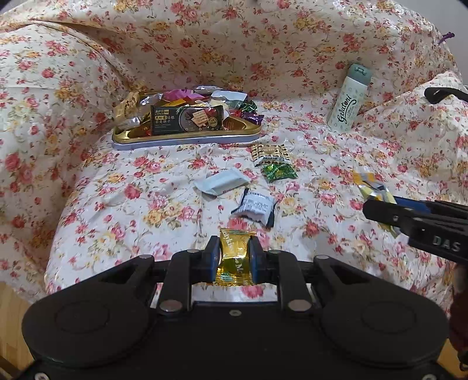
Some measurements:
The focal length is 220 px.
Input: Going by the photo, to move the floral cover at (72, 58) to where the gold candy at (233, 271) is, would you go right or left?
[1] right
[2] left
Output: 1
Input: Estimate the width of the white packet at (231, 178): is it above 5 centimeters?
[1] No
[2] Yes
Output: 1
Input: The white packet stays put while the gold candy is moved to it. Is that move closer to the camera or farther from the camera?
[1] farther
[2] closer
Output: 1
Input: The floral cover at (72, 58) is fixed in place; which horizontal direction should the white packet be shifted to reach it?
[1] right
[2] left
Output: 2
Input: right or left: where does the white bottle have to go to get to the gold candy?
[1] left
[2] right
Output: 1
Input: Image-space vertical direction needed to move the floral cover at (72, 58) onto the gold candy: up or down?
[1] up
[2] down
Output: 2
